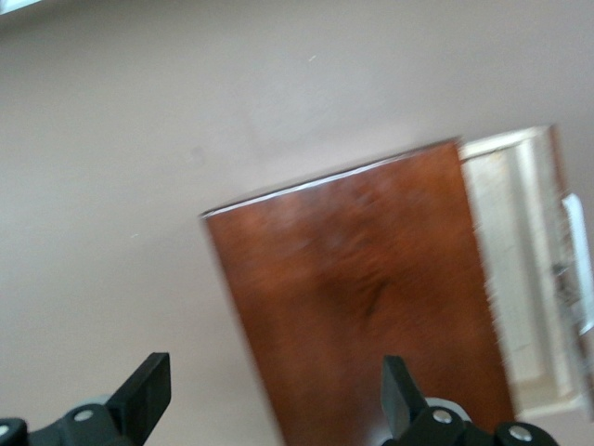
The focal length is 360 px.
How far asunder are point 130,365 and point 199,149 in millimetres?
402

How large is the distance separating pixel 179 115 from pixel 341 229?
0.342 m

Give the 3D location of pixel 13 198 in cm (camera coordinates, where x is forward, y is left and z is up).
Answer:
(58.9, 47.3, 4.7)

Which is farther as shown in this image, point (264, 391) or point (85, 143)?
point (85, 143)

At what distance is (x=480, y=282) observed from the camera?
13.73 inches

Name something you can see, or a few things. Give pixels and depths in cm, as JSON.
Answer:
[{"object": "open tray", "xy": [520, 269], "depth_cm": 44.6}]

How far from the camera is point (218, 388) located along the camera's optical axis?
63.0 cm

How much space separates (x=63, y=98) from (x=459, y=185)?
1.909 feet

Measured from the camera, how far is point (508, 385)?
0.368 m

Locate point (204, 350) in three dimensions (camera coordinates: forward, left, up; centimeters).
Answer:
(61.7, 16.4, -21.3)

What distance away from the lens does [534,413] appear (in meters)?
0.427

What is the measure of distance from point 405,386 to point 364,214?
0.234 m

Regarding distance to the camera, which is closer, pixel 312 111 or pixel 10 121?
pixel 312 111

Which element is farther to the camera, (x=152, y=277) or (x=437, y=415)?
(x=152, y=277)

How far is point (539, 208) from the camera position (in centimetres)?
38.1

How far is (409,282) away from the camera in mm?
354

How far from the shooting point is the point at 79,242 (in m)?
0.596

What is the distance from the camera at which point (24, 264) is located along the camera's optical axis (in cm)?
61.0
